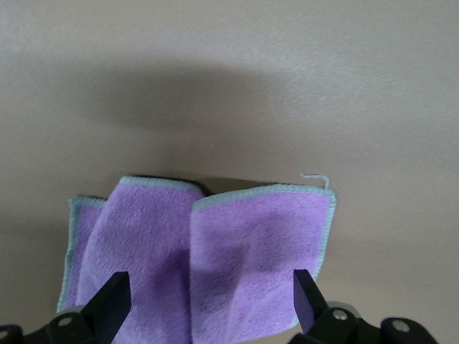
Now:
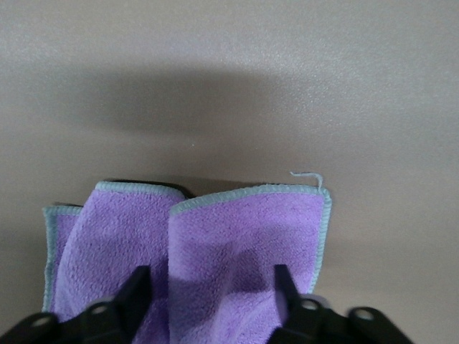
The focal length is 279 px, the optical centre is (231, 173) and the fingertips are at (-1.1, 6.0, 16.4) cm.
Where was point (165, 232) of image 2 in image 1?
[184, 224]
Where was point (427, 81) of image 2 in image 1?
[426, 97]
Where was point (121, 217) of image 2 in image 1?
[144, 210]
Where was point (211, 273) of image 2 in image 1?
[231, 263]
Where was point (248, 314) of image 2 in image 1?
[258, 301]
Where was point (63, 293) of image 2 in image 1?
[88, 279]
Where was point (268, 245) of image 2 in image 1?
[277, 239]
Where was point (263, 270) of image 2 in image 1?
[273, 262]
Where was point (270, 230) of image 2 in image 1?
[280, 226]
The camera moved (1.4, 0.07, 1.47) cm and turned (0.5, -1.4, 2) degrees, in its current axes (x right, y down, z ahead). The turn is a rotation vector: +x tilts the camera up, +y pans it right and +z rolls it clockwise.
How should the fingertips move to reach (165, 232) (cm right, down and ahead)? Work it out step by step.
In image 1: (184, 224)
Lens distortion: small
Without the rotation = (184, 224) rotated by (-0.5, 1.4, -2) degrees = (193, 228)
Shift in x = 193 − 165 = 28 px
Pixels from centre = 193 − 231 = -38 px
Depth = (focal length × move right − pixels from centre × move ahead) / shift = (279 × 1.4 − (-38) × 1.47) / 28 = (390.6 − (-55.86)) / 28 = 446.46 / 28 = 15.9 cm
Right of the camera = (x − centre x) × depth / focal length = (165 − 231) × 15.9 / 279 = -3.8 cm
Down from the camera = (y − centre y) × depth / focal length = (232 − 173) × 15.9 / 279 = 3.4 cm
From the fingertips = (right, down, depth) − fingertips = (-3.8, 3.4, 15.9) − (-1.1, 6.0, 16.4) = (-2.7, -2.6, -0.5) cm
Would closing now pinch that exact spot? no
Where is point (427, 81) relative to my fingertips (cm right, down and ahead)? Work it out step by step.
In image 1: (426, 97)
Lens distortion: small
Without the rotation = (426, 97) rotated by (-0.5, 1.4, -2) degrees = (433, 91)
Shift in y = 91 − 81 = 10 px
Pixels from centre = 91 − 173 = -82 px
Depth = (focal length × move down − pixels from centre × move ahead) / shift = (279 × 0.07 − (-82) × 1.47) / 10 = (19.53 − (-120.54)) / 10 = 140.07 / 10 = 14.0 cm
Right of the camera ≈ 10.0 cm
Down from the camera ≈ -4.7 cm
From the fingertips = (right, down, depth) − fingertips = (10.0, -4.7, 14.0) − (-1.1, 6.0, 16.4) = (11.1, -10.7, -2.4) cm
Would closing now pinch that exact spot? no
